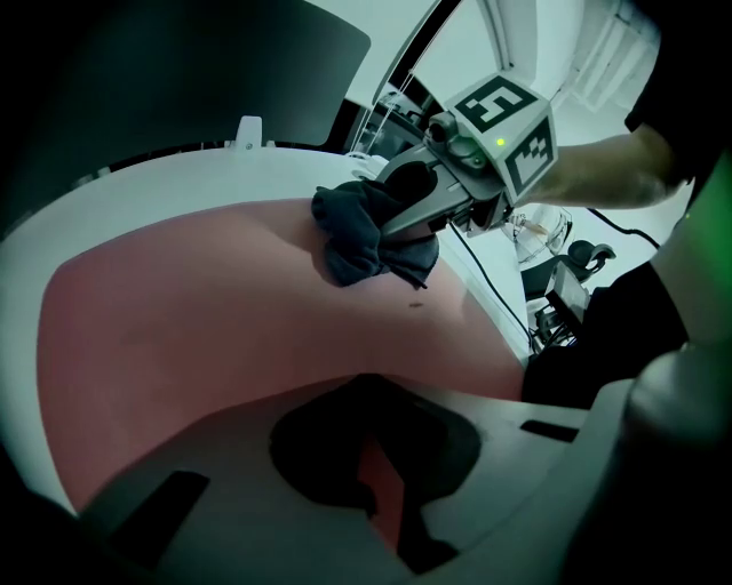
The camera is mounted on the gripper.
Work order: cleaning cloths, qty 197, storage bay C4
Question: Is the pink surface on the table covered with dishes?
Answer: No, there aren't any dishes on the pink surface.

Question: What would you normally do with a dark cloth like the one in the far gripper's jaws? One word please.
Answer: Wiping

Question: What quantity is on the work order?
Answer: 197 cleaning cloths

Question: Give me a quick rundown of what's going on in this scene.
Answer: A white table with a pink mat on it is seen through a wide-angle camera. A gripper with black-and-white square markers on its housing is holding a dark, crumpled cloth over the mat, with a person's arm behind it. A dark panel stands at the back, and there are cables and other gear off to the right.

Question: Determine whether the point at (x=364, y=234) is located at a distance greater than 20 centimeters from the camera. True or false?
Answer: false

